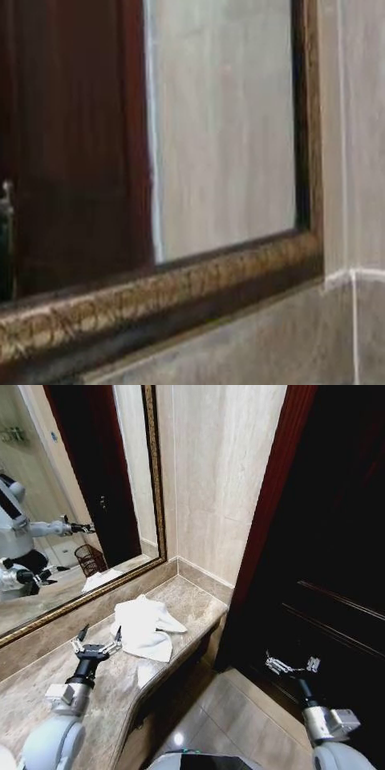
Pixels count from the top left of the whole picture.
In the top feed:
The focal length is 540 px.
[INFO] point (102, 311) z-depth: 15.6 in
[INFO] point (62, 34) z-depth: 51.3 in
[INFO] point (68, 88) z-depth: 51.1 in
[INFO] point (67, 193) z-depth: 51.7 in
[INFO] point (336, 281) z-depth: 27.2 in
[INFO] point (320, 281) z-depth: 25.9 in
